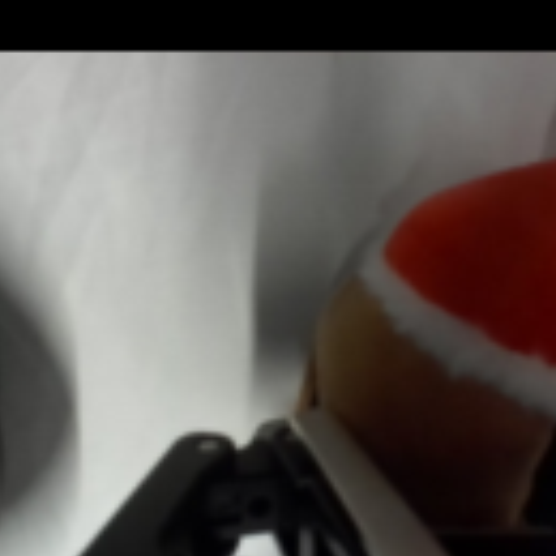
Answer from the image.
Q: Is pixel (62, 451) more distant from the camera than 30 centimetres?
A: no
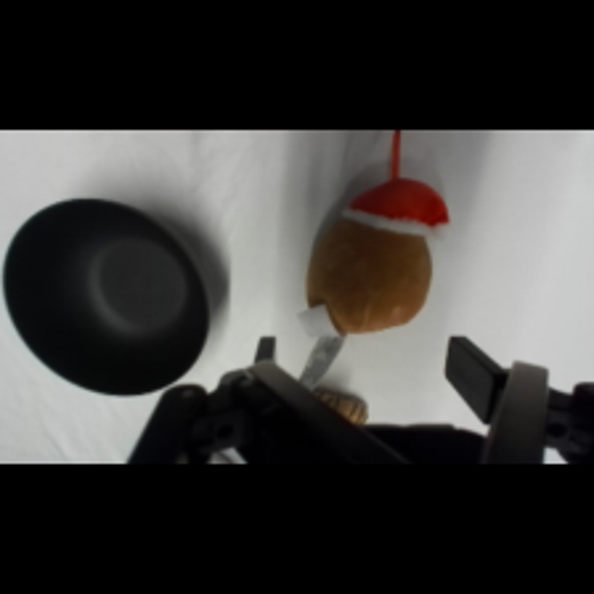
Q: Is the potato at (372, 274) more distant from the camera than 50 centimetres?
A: no
